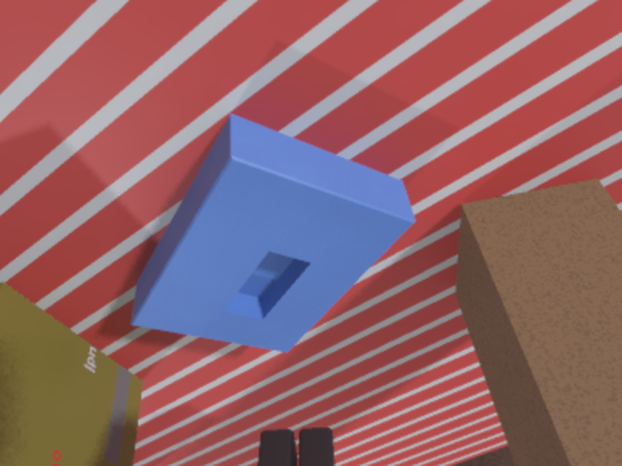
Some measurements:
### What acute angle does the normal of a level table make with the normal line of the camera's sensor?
about 49°

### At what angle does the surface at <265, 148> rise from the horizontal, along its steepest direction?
about 90°

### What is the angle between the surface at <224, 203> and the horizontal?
about 0°

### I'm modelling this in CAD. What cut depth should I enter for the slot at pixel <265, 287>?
about 0.8 cm

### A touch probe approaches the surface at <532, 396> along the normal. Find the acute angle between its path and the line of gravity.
about 89°

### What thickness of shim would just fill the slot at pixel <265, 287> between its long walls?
about 1.3 cm

